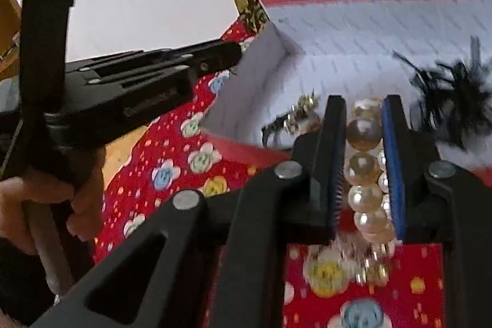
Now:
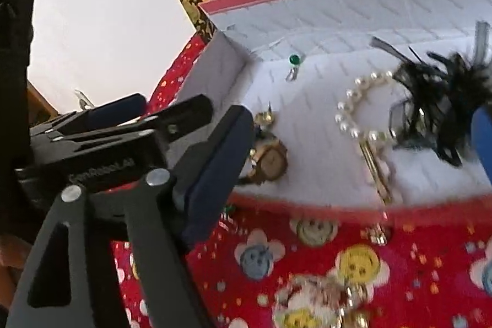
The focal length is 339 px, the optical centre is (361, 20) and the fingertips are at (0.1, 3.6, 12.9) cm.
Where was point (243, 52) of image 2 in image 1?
[289, 44]
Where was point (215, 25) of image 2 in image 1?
[268, 16]
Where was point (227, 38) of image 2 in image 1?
[277, 29]
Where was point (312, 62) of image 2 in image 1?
[351, 60]
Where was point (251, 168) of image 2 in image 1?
[294, 140]
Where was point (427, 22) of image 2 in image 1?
[456, 38]
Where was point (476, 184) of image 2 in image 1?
[483, 168]
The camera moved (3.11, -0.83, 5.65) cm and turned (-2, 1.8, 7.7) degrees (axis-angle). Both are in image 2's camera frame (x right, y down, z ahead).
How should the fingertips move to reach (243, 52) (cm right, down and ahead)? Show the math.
In image 1: (289, 44)
Lens distortion: too large to triangulate
Depth ~ 36.0 cm
Right of the camera ~ -13.1 cm
Down from the camera ~ 3.6 cm
Offset = (right, down, depth) - fingertips = (-13.1, 3.6, 36.0) - (0.1, 3.6, 12.9) = (-13.2, 0.0, 23.1) cm
Between the fingers? no
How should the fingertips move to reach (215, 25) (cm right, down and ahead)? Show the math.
In image 1: (268, 16)
Lens distortion: too large to triangulate
Depth ~ 33.5 cm
Right of the camera ~ -15.4 cm
Down from the camera ~ 0.6 cm
Offset = (right, down, depth) - fingertips = (-15.4, 0.6, 33.5) - (0.1, 3.6, 12.9) = (-15.5, -3.0, 20.6) cm
Between the fingers? no
